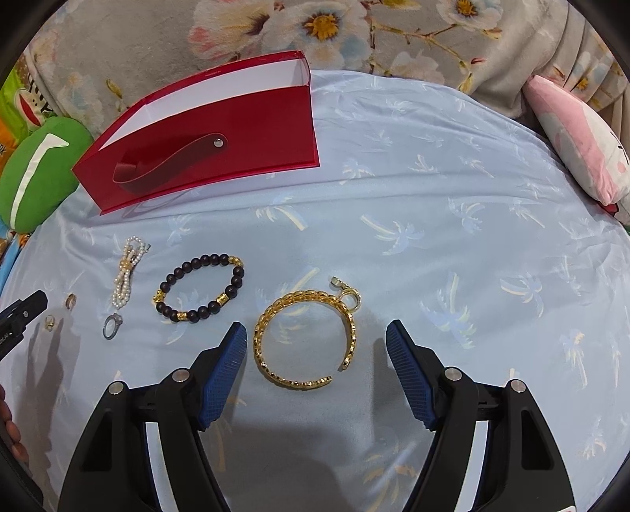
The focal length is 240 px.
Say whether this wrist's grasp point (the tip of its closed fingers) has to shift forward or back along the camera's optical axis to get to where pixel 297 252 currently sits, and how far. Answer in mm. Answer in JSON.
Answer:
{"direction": "forward", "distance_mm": 48}

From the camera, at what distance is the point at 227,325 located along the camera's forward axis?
0.473 feet

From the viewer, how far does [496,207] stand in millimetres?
201

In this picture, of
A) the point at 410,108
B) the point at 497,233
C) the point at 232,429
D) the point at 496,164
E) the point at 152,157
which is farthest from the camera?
the point at 410,108

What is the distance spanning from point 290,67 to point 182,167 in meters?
0.284

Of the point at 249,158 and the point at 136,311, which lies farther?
the point at 249,158

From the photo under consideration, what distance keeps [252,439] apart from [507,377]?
15.4 centimetres

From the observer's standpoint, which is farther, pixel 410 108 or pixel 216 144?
pixel 410 108

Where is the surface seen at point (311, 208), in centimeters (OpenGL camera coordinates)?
(-0.4, 4.8, -20.5)

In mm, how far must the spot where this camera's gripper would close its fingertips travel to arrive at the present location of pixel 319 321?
14

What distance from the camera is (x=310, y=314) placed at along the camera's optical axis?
146 millimetres

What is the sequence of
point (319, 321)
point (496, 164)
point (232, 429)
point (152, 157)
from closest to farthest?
1. point (232, 429)
2. point (319, 321)
3. point (152, 157)
4. point (496, 164)

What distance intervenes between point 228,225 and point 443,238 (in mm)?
180

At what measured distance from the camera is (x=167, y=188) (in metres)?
0.245

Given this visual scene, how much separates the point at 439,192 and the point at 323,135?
0.173 m

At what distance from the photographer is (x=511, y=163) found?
0.263 metres

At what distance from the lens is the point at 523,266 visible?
154mm

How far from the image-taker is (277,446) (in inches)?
3.89

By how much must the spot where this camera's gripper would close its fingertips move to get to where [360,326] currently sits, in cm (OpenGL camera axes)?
(2.5, 0.0, -1.0)

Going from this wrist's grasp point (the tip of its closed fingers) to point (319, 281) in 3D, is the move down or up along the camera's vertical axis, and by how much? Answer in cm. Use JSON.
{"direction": "up", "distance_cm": 2.6}

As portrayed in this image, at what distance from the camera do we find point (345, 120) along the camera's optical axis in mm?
325

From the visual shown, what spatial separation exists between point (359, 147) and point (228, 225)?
18.7cm

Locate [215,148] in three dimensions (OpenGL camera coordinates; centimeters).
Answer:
(-10.4, 11.9, -21.4)

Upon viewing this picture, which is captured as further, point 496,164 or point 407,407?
point 496,164

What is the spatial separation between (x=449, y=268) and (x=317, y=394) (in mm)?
125

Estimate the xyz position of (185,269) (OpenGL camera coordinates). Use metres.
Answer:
(-0.101, -0.004, -0.170)

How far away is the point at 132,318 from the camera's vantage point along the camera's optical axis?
0.486 ft
